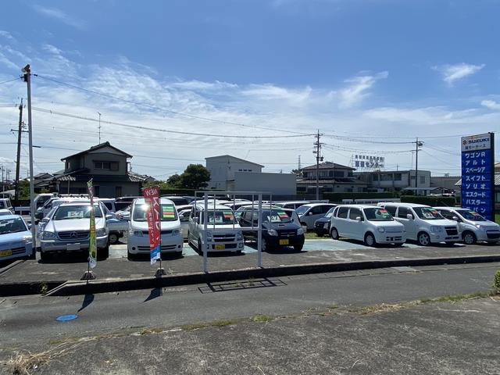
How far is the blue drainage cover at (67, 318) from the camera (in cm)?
598.0
